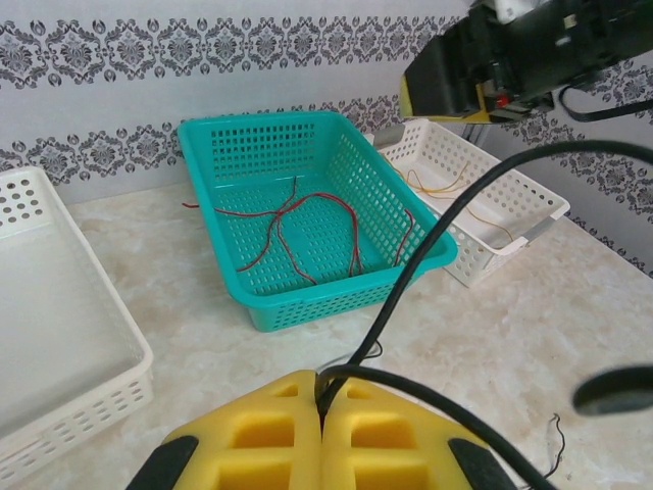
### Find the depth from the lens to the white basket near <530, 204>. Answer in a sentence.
The white basket near <530, 204> is at a depth of 640 mm.

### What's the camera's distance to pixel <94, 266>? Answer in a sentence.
Relative to the camera, pixel <94, 266> sits at a depth of 397 mm.

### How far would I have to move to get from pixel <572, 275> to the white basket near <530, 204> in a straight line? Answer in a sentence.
The white basket near <530, 204> lies at a distance from pixel <572, 275> of about 126 mm.

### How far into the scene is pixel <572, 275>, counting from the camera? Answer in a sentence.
The depth at pixel <572, 275> is 607 mm.

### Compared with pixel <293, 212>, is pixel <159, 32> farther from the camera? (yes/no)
No

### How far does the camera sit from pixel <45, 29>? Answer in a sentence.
Relative to the camera, pixel <45, 29> sits at a depth of 430 mm.

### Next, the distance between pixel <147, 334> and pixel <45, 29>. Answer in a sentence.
Taking depth into account, pixel <147, 334> and pixel <45, 29> are 349 mm apart.

